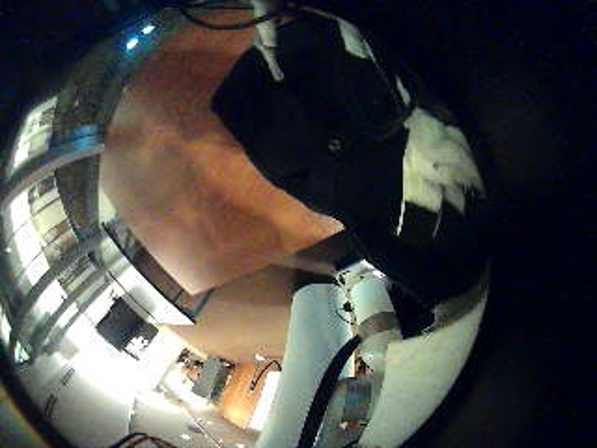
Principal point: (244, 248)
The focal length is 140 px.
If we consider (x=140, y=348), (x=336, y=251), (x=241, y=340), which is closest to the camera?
(x=336, y=251)

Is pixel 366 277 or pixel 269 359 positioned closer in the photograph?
pixel 366 277

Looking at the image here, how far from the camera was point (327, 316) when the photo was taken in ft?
2.663

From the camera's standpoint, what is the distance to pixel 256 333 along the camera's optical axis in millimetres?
2148

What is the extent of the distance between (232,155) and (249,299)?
5.363 ft

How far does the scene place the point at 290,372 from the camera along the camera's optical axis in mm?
624

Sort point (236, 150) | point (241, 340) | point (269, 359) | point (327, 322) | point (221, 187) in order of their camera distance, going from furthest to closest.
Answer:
point (269, 359) → point (241, 340) → point (327, 322) → point (221, 187) → point (236, 150)

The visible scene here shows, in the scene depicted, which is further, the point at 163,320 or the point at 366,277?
the point at 163,320

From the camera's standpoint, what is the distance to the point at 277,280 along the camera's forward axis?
1.314 metres

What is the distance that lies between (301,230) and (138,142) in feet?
1.361

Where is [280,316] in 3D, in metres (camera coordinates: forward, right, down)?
(1.644, 0.484, 0.871)

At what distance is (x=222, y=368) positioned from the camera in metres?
4.150

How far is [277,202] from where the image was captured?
0.225m

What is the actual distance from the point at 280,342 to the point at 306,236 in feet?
8.486

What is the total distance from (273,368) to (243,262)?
4488mm

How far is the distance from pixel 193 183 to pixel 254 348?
335.1 cm

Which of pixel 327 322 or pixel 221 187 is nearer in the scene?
pixel 221 187

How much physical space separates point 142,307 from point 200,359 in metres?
7.151

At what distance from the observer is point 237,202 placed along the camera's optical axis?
0.812 feet

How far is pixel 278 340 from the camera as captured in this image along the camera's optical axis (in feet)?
6.873

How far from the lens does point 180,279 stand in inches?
18.42

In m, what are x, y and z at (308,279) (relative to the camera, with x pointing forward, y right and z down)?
(1.175, 0.595, 0.278)

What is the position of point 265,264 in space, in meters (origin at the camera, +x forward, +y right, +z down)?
(0.304, 0.051, 0.035)
